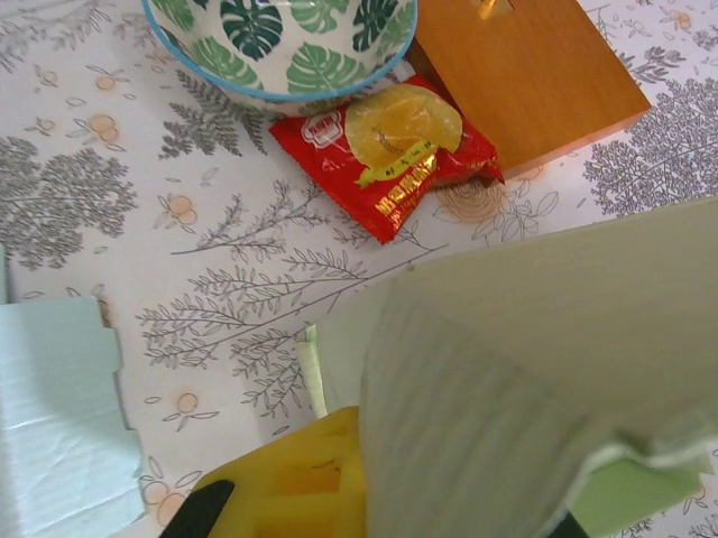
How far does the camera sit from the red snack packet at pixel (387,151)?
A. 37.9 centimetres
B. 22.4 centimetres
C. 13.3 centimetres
B
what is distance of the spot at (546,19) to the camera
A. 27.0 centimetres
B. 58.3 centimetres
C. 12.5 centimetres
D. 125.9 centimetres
A
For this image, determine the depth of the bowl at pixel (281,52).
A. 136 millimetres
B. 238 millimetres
B
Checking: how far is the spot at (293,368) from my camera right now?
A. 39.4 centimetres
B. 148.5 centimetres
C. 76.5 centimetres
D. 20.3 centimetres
D
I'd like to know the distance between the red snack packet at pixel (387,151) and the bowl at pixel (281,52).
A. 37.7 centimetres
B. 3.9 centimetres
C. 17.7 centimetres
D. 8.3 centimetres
D
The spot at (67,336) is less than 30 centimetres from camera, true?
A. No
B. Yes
B
